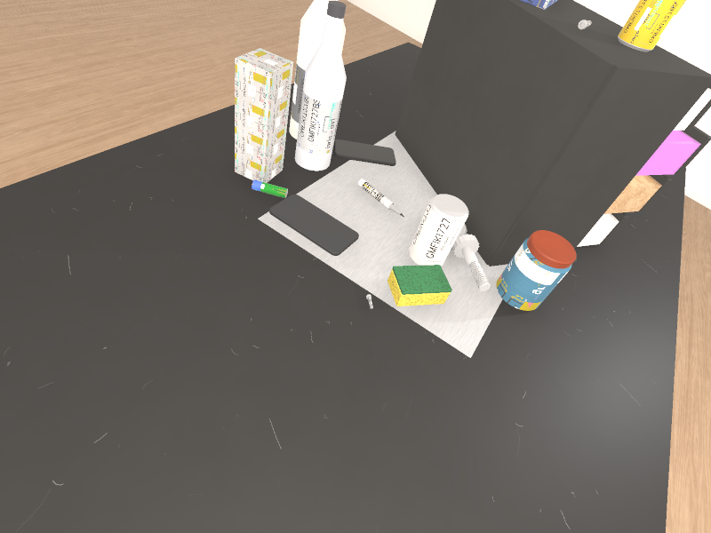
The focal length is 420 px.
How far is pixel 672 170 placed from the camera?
766 millimetres

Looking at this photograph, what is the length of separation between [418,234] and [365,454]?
0.37 meters

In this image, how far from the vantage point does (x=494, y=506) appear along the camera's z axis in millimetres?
484

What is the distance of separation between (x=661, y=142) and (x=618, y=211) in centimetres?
17.7

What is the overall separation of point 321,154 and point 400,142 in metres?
0.27

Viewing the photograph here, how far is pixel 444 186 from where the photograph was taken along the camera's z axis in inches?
34.50

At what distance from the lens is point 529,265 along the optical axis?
2.145 feet

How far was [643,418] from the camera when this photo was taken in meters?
0.61

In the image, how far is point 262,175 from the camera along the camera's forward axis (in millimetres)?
784

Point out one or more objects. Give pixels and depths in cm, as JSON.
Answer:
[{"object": "bolt", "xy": [467, 251], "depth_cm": 74.4}, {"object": "phone", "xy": [364, 152], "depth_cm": 94.6}, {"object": "jar", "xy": [535, 270], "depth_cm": 64.9}, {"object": "battery", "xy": [269, 188], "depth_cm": 77.4}]

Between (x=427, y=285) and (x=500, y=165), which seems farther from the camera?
(x=500, y=165)

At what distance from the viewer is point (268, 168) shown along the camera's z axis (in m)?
0.79

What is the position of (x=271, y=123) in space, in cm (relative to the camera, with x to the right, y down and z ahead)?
(-14.6, -24.7, 72.0)

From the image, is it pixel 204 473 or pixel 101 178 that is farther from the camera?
pixel 101 178

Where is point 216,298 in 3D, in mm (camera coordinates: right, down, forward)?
(-201, 46, 601)

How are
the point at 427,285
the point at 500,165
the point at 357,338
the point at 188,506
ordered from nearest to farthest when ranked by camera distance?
the point at 188,506 → the point at 357,338 → the point at 427,285 → the point at 500,165

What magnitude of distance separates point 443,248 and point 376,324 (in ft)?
0.59

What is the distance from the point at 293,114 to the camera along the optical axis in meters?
0.91
